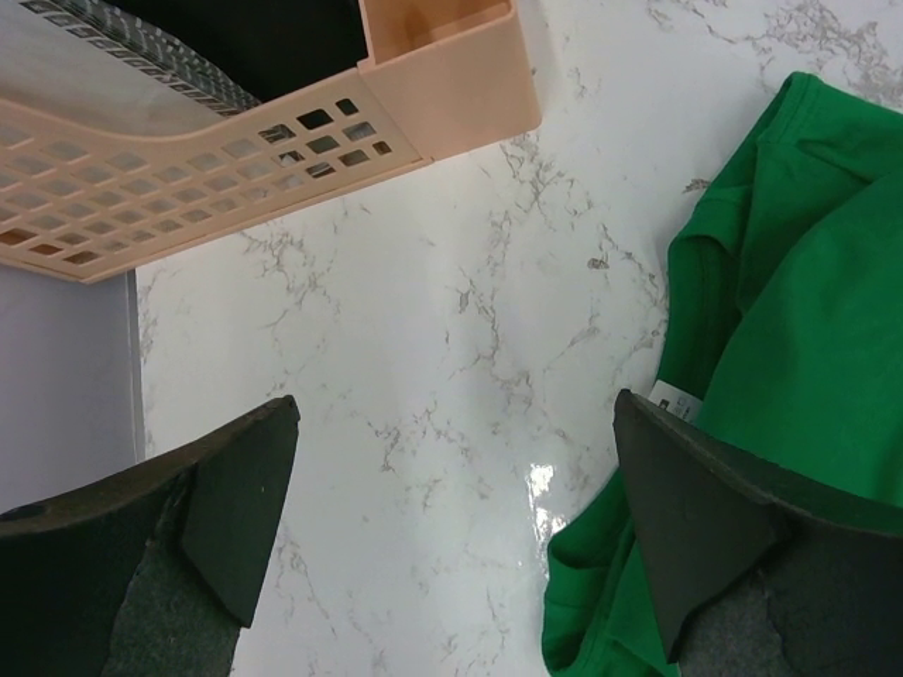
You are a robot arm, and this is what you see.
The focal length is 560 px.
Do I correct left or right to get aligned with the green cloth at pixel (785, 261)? Right.
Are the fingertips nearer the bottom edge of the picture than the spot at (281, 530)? No.
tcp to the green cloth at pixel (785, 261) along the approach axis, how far 84 mm.
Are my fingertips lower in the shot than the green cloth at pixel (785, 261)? Yes.
